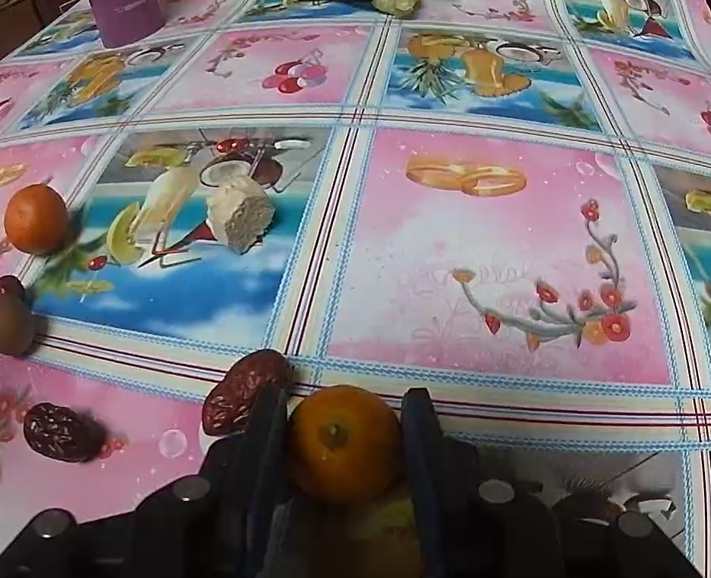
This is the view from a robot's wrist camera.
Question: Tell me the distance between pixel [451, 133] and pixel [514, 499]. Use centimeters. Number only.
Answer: 19.1

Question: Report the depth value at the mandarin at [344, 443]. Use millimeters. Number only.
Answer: 109

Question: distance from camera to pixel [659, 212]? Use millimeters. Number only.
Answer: 186

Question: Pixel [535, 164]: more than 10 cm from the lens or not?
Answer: Yes.

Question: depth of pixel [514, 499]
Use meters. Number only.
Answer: 0.074

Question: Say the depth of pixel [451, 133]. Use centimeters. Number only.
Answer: 22.4

